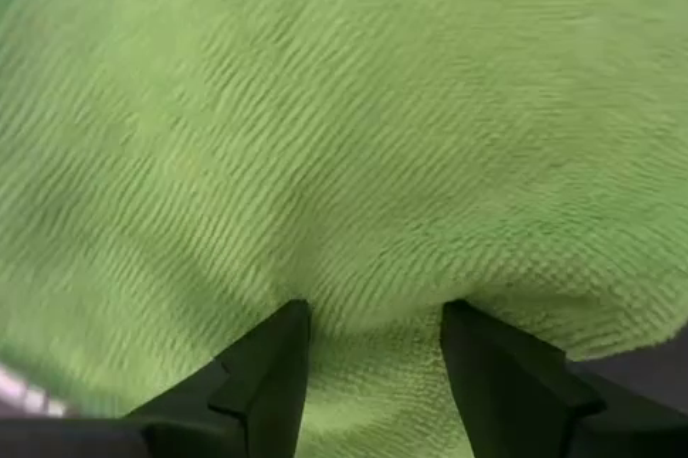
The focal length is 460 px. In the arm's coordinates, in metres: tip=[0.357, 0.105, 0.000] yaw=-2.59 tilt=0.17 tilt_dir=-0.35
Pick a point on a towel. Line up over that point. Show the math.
Towel: at (373, 322)
Spot straight below the gripper: (381, 317)
Offset right in the picture ≈ -0.002 m
Offset up in the picture ≈ -0.003 m
Picture right, in the arm's axes = (cos(yaw), sin(yaw)) = (cos(-2.59), sin(-2.59)) = (-0.852, -0.524)
Picture up, in the arm's axes = (-sin(yaw), cos(yaw)) = (0.524, -0.852)
Move = offset right × picture right + offset up × picture up = -0.002 × (-0.852, -0.524) + (-0.003) × (0.524, -0.852) = (0.000, 0.004) m
New position = tip + move = (0.357, 0.105) + (0.000, 0.004) = (0.357, 0.109) m
Distance to move = √(0.000² + 0.004²) = 0.004 m
Lined up before moving (within 0.02 m)? 0.004 < 0.02, so yes
